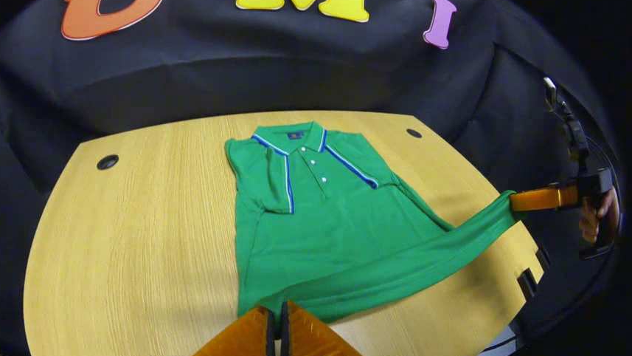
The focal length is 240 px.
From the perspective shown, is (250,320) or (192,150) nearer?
(250,320)

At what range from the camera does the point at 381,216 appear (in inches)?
14.77

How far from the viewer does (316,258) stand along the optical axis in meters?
0.286

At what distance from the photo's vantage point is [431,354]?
0.633 feet

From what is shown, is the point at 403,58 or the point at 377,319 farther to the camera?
the point at 403,58

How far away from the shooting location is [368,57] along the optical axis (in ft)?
1.955

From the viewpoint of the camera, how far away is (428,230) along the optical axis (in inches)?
14.48

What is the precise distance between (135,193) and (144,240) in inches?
4.70

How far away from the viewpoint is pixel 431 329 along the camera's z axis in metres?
0.225

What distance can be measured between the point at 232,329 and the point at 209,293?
159 millimetres

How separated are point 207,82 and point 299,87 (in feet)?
0.791

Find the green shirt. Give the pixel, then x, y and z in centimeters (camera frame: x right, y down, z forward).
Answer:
(327, 238), at (1.8, 9.3, 31.7)

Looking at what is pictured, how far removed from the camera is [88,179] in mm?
312

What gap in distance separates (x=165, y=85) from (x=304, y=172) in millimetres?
417

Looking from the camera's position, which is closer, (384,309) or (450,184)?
(384,309)

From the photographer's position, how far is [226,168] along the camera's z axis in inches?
15.87

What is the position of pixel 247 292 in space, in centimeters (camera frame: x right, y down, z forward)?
(-7.5, 14.6, 22.8)

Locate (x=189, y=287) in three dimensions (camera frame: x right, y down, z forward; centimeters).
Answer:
(-14.4, 14.1, 21.5)

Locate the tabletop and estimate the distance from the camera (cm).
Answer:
[130, 252], 22.6 cm
